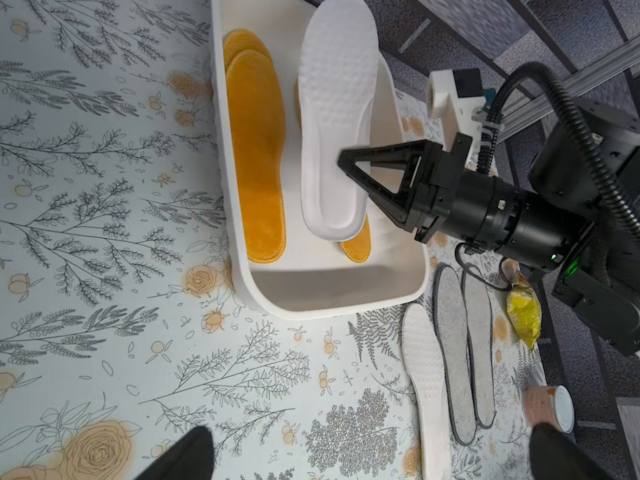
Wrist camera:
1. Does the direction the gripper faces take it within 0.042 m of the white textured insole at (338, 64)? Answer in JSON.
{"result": false}
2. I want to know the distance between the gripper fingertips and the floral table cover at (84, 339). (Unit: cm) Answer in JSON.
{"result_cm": 26.7}
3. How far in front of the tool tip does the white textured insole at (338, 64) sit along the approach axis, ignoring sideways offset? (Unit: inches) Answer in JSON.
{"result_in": 11.1}
